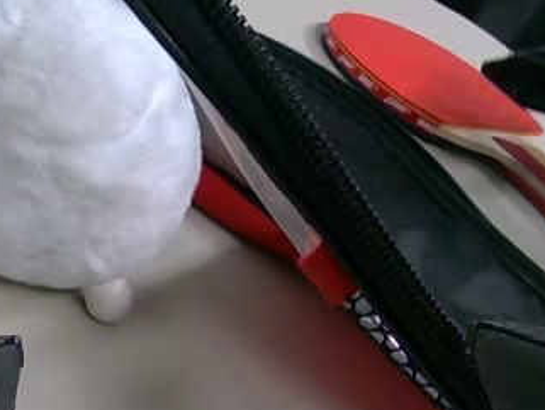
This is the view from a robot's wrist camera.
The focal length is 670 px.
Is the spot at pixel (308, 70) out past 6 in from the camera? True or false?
True
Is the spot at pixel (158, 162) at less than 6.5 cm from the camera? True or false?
False
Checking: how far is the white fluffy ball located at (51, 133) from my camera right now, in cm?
12.5 cm
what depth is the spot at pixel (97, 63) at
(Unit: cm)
12.8 cm
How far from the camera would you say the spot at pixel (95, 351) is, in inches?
5.7 in
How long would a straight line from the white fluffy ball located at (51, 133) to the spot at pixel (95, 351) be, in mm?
51 mm
